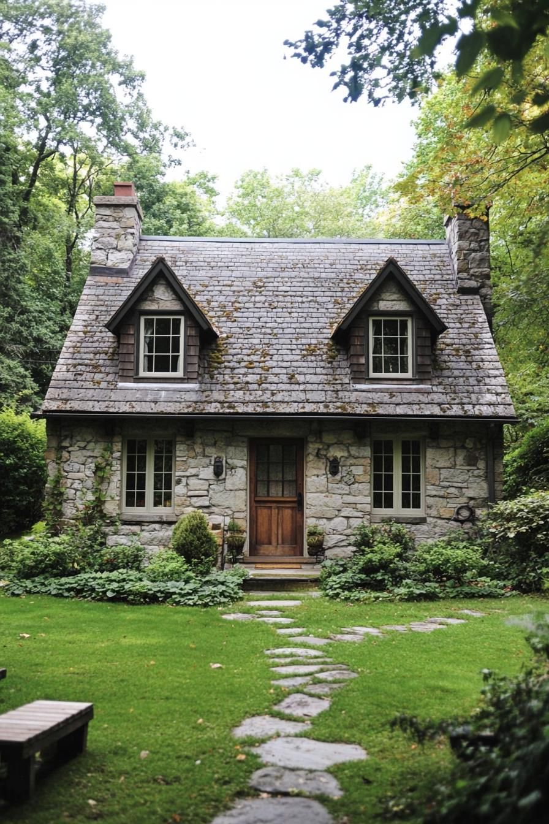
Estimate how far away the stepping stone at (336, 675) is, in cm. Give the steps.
Endpoints: (315, 677), (357, 674)
True span ≈ 37.5 cm
Apparent span = √((357 - 315)² + (677 - 674)²) = 42 px
Focal length ≈ 720 px
Depth = focal length · true span / apparent span = 720 · 37.5 / 42 = 642.9 cm
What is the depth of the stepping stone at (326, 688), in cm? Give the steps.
Endpoints: (305, 686), (341, 687)
True span ≈ 30.4 cm
Apparent span = √((341 - 305)² + (687 - 686)²) = 36 px
Depth = focal length · true span / apparent span = 720 · 30.4 / 36 = 608.0 cm
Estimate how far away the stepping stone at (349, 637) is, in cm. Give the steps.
Endpoints: (331, 637), (363, 638)
True span ≈ 36.4 cm
Apparent span = √((363 - 331)² + (638 - 637)²) = 32 px
Depth = focal length · true span / apparent span = 720 · 36.4 / 32 = 819.0 cm
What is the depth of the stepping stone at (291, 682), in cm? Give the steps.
Endpoints: (271, 684), (310, 679)
True span ≈ 34.1 cm
Apparent span = √((310 - 271)² + (684 - 679)²) = 39 px
Depth = focal length · true span / apparent span = 720 · 34.1 / 39 = 629.5 cm
